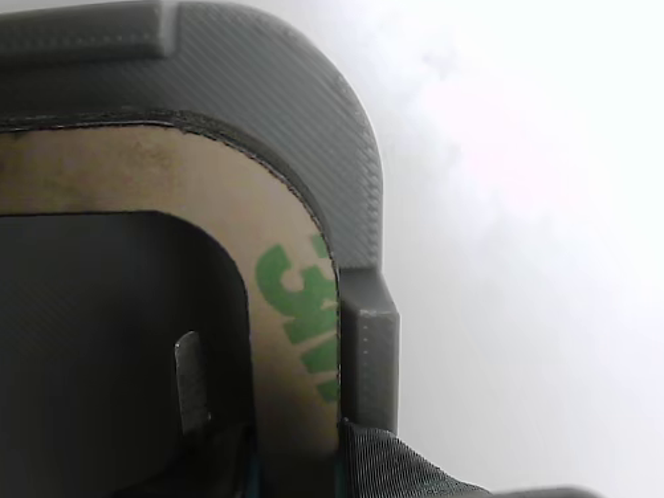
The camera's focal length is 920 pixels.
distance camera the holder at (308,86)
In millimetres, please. 143
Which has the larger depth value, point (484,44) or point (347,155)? point (484,44)
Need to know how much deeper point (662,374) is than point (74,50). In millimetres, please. 95
